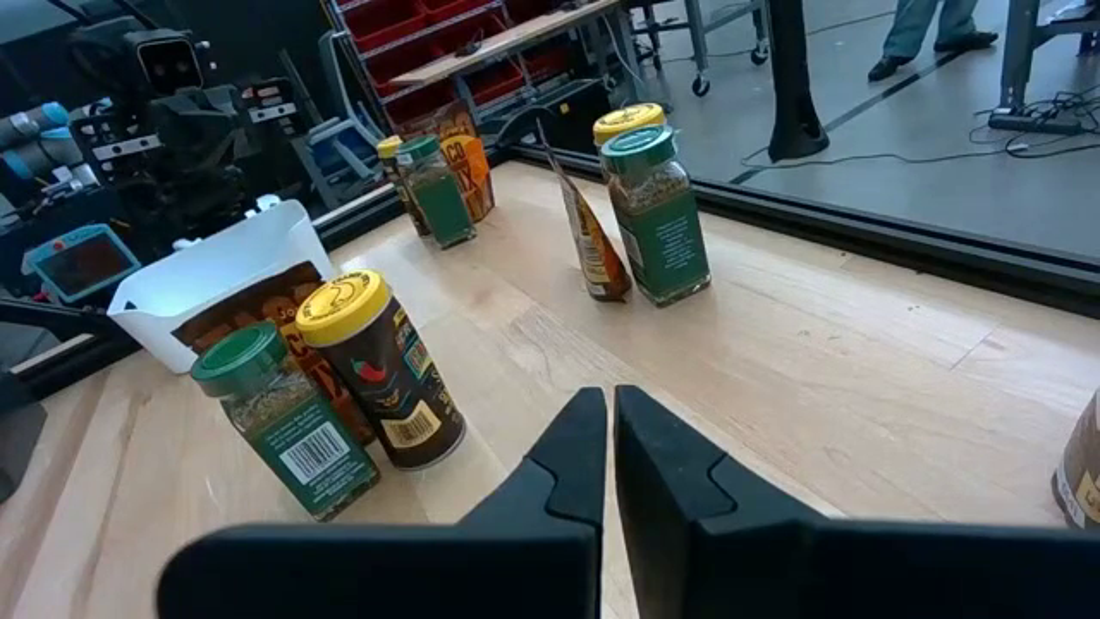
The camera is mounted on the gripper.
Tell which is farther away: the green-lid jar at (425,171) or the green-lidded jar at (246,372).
green-lid jar
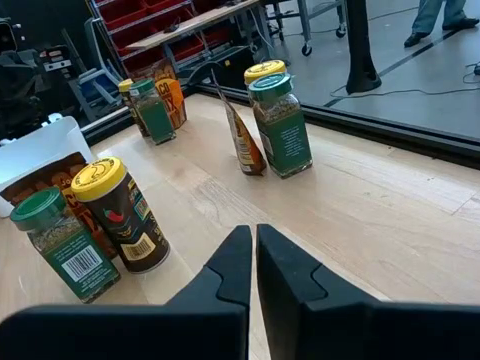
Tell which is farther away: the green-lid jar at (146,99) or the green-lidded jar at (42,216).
green-lid jar
